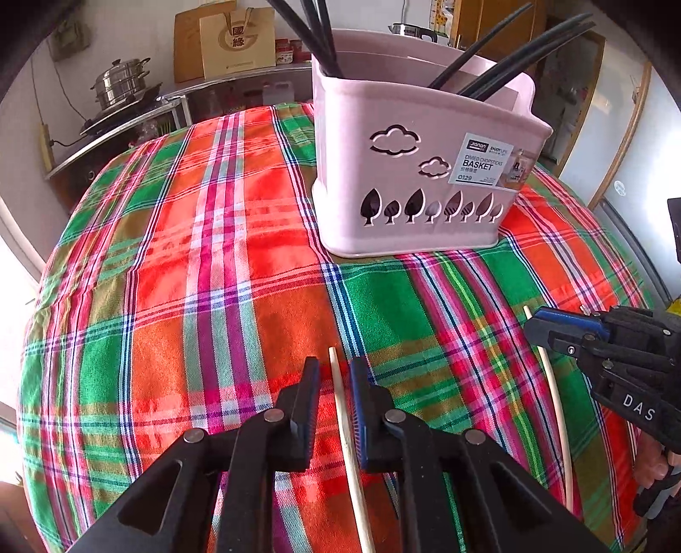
Checking: how far is point (x=193, y=489) from my camera right now?
4.5 cm
Checking: how far is point (x=159, y=157) from my camera right now?
26.2 cm
Checking: how far is point (x=452, y=215) from my camera right now?
15.8 cm
